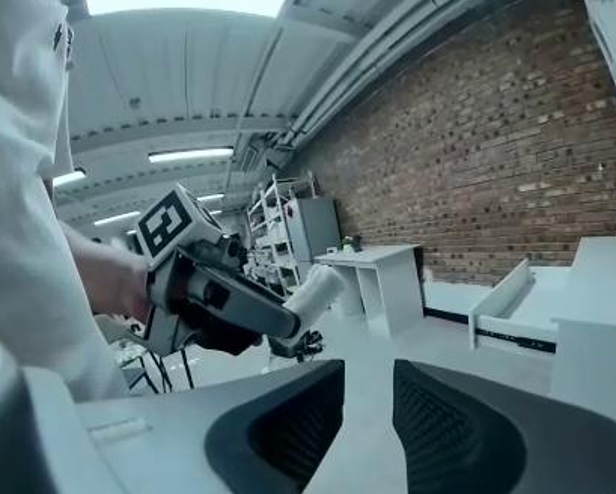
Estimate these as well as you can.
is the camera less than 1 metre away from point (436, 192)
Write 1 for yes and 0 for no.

0

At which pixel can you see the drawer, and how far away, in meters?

(520, 300), 0.62 metres

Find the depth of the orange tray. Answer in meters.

The camera can't see the orange tray from here.

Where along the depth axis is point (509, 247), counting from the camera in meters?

Roughly 1.17 metres from the viewpoint.

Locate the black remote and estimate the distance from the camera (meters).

I'd need a view that shows the black remote, and this one doesn't.

